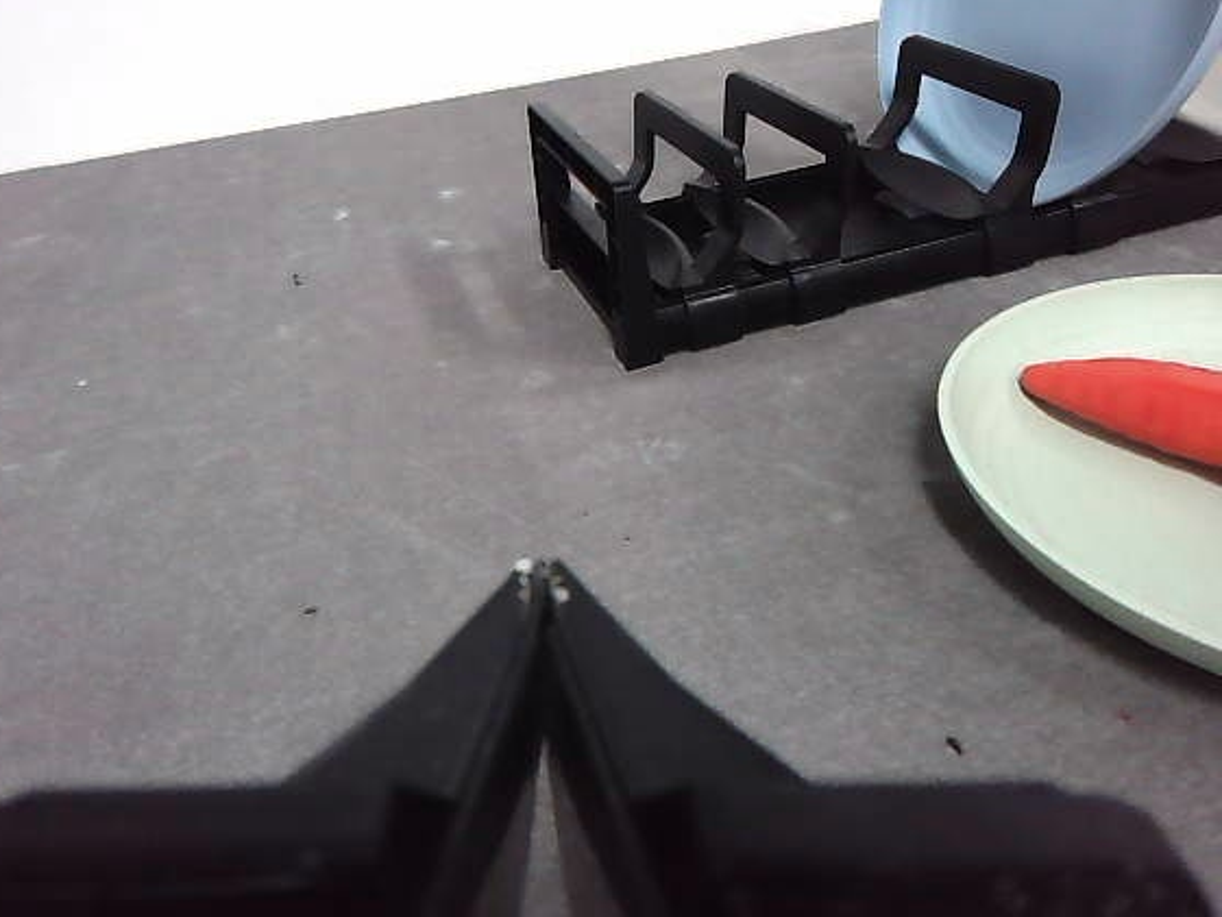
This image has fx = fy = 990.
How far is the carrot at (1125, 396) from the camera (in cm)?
31.7
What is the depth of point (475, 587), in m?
0.300
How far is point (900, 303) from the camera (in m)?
0.421
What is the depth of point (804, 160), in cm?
57.8
